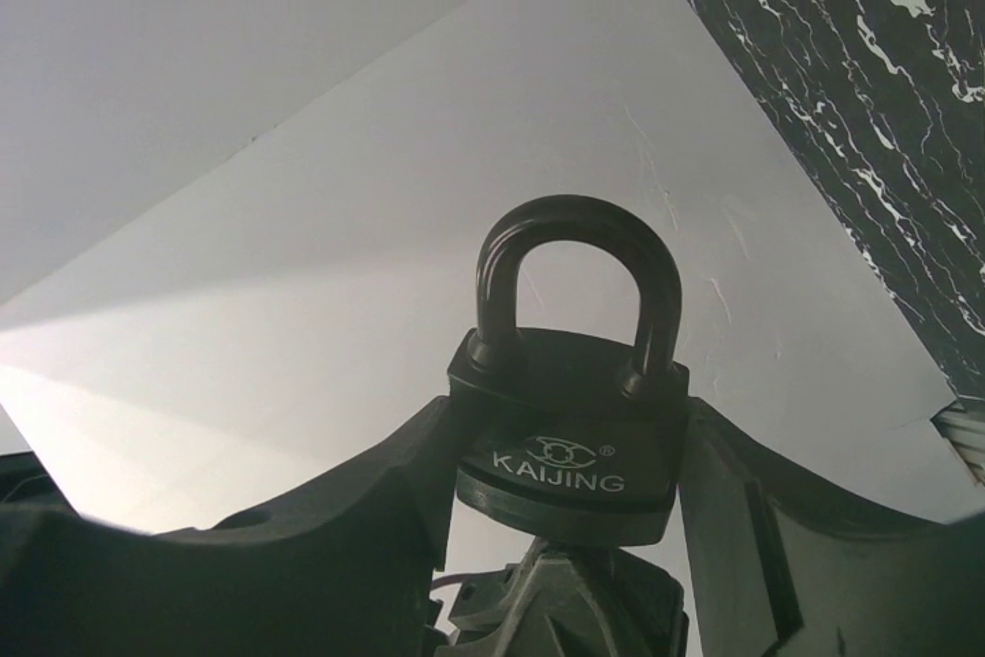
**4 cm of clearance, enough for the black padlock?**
No.

